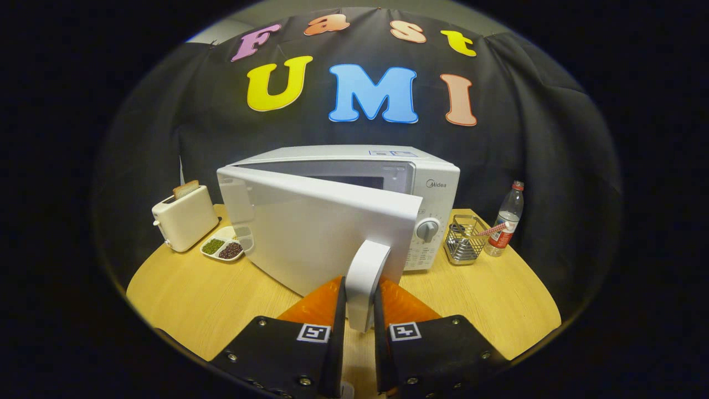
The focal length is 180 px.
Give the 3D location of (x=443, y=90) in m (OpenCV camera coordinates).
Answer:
(0.344, -0.547, 0.536)

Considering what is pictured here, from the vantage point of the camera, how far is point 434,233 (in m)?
0.283

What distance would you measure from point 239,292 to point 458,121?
0.947m

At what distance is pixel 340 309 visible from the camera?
0.093 meters

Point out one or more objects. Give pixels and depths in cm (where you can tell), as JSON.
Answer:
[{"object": "round wooden table", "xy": [499, 298]}, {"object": "wire basket", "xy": [463, 244]}, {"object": "cream toaster", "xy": [186, 219]}, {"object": "white microwave", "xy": [438, 188], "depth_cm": 24.4}, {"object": "white vertical door handle", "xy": [366, 282], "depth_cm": 11.5}, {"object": "water bottle", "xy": [506, 221]}]

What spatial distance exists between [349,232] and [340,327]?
81 millimetres

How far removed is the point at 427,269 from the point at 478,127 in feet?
2.317

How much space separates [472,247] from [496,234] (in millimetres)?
85

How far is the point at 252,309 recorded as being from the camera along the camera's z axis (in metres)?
0.232

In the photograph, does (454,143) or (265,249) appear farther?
(454,143)

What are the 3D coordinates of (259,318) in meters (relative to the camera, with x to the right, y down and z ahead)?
(-0.052, 0.067, 0.066)

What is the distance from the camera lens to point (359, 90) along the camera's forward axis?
0.560 metres

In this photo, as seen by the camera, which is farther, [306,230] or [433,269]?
[433,269]

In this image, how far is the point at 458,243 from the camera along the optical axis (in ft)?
1.151

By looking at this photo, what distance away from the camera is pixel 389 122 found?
2.034 feet

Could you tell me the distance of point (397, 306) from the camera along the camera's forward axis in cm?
9.4

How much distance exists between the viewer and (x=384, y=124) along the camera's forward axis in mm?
624

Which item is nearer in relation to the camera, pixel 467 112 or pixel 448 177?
pixel 448 177
